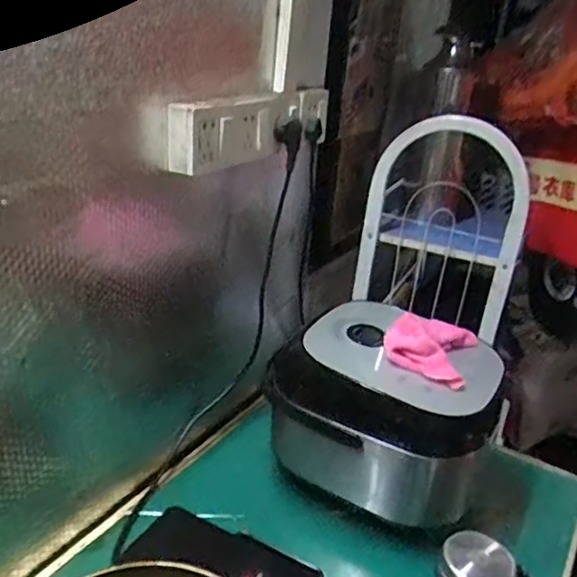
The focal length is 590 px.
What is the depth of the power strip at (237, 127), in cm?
87.7
